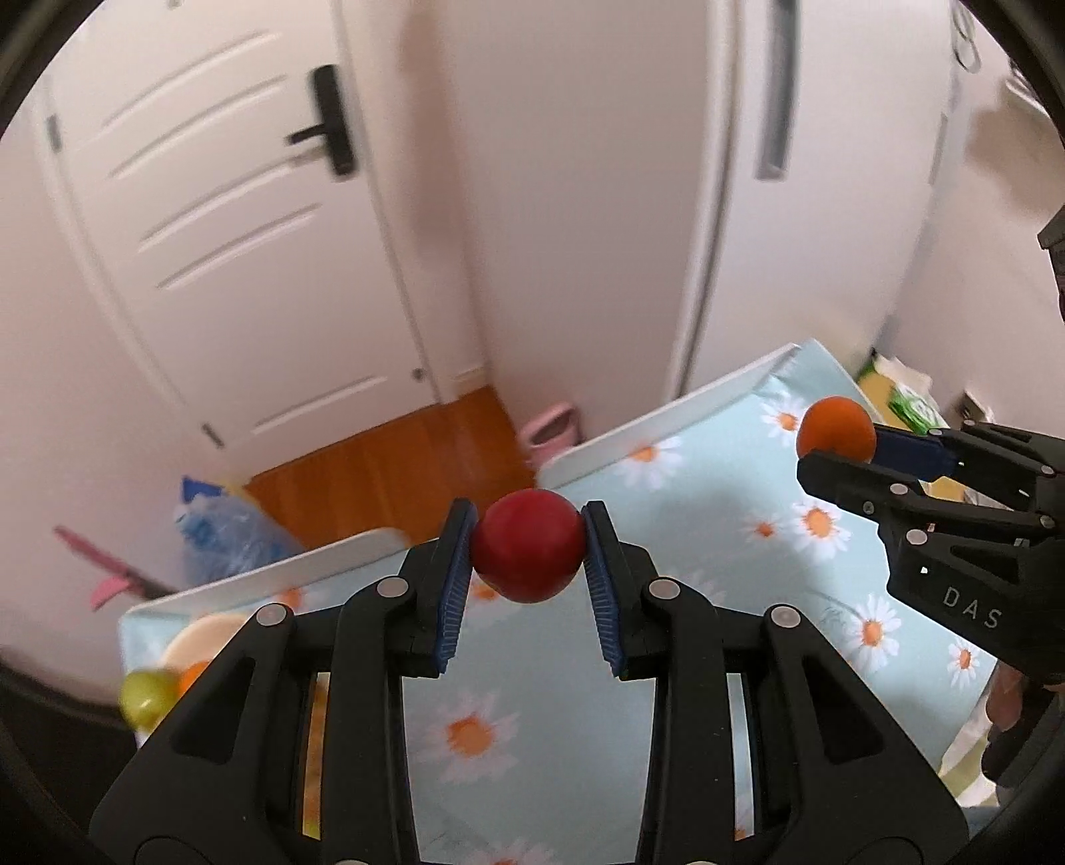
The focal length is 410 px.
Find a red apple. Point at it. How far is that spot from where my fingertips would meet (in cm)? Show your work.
Where the fingertips would meet: at (528, 514), depth: about 13.1 cm
Red apple: at (526, 545), depth: about 9.5 cm
Forward = object depth - fingertip depth = 9.5 - 13.1 = -3.6 cm
Right of the fingertips: about 0.0 cm
Down from the fingertips: about -0.1 cm
Total distance = sqrt(forward^2 + right^2 + down^2) = sqrt((-3.6)^2 + 0.0^2 + (-0.1)^2) = 3.6 cm
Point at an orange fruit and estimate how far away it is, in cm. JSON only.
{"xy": [837, 424], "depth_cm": 13.0}
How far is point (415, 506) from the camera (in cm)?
113.1
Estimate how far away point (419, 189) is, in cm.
86.7
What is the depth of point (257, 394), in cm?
102.7
